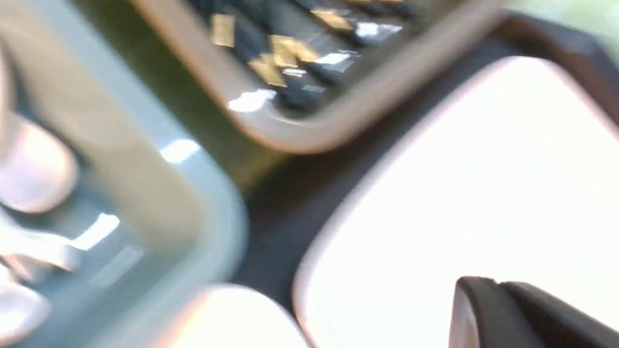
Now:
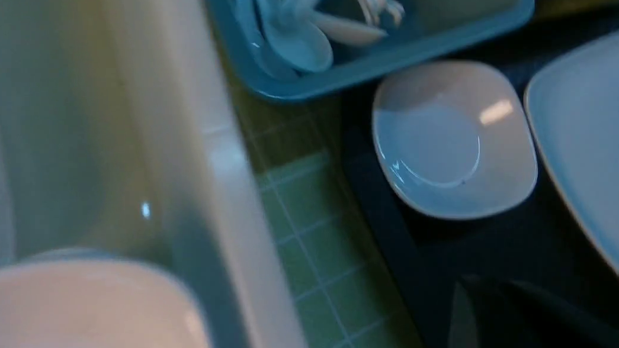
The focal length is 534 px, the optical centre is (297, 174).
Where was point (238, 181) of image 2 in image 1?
out of view
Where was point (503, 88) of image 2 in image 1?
[265, 308]
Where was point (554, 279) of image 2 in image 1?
out of view
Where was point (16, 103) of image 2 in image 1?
out of view
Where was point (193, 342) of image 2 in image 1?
out of view
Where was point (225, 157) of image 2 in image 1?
out of view
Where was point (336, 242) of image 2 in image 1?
out of view
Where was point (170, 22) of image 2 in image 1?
out of view
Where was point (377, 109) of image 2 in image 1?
out of view
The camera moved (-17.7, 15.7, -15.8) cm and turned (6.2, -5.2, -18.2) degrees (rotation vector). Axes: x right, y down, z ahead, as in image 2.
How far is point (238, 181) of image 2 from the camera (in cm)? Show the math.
In image 1: out of view, so can't triangulate
Depth by eye: about 22.5 cm
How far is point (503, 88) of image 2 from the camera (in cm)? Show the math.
In image 1: (265, 308)
Lens distortion: small
With the camera's turn undone = (265, 308) rotated by (-6.2, 5.2, 18.2) degrees = (262, 360)
Disparity in y = 360 - 88 = 272 px
Pixels from centre = 360 - 174 = 186 px
Depth = (focal length * move down - pixels from centre * move ahead) / disparity = (534 * 15.7 - 186 * (-15.8)) / 272 = (8383.8 - (-2938.8)) / 272 = 11322.6 / 272 = 41.6 cm
